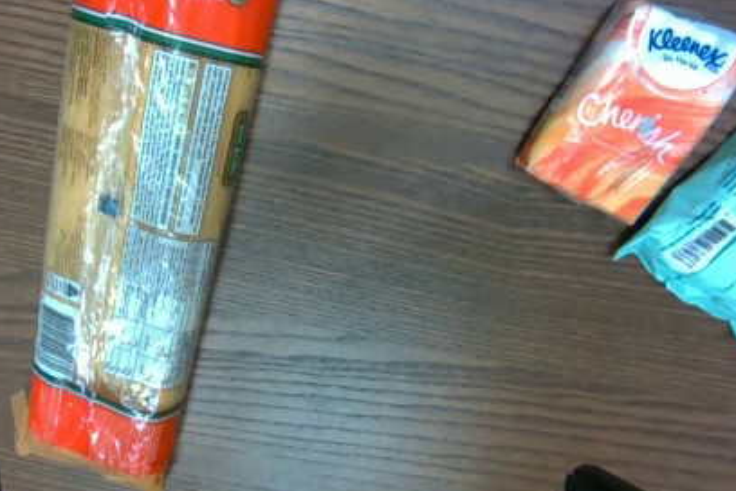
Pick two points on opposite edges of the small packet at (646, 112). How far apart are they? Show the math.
True size ≈ 5.4 cm
Edges: (577, 66), (694, 144)
Apparent size = √((694 - 577)² + (144 - 66)²) = 141 px
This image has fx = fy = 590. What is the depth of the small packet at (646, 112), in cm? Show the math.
Distance from the camera = focal length · true size / apparent size = 590 · 5.4 / 141 = 22.6 cm
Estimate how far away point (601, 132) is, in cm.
22.7
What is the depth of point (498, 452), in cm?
31.4
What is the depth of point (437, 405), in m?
0.309
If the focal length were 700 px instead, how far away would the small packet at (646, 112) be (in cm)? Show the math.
Distance from the camera = focal length · true size / apparent size = 700 · 5.4 / 141 = 26.8 cm
